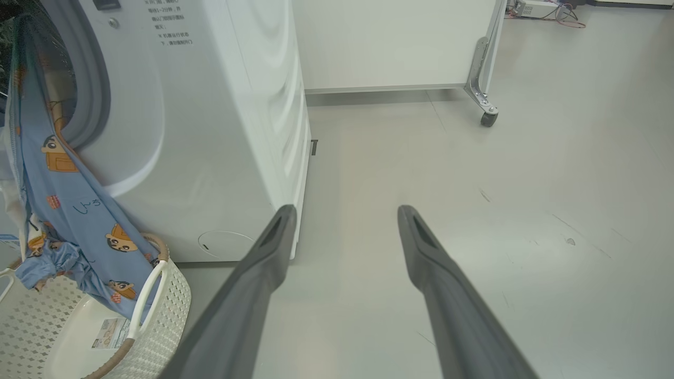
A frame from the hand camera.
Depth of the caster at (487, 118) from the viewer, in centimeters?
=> 87.5
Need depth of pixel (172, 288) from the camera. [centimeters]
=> 42.1
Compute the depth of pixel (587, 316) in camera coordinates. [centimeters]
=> 45.3
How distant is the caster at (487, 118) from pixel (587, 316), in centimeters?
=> 67.0
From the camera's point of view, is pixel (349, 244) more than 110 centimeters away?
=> no
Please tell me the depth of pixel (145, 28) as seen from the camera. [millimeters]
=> 224
